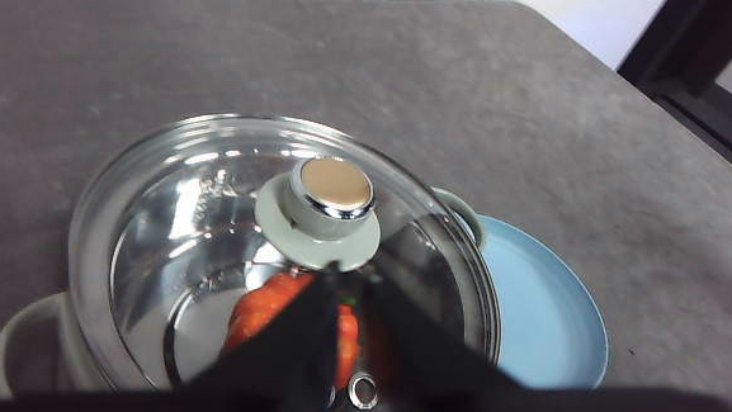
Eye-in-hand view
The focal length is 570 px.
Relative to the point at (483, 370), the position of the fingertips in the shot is higher.
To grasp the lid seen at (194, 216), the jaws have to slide left.
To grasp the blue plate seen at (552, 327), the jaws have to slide right.
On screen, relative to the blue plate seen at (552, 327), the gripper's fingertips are higher.
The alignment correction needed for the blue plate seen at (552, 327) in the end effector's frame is 18.2cm right and 25.2cm down.
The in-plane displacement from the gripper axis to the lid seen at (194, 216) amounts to 10.3cm left and 9.3cm down.
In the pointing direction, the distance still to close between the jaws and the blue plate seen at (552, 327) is 32.5cm.
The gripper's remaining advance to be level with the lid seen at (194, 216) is 22.7cm.
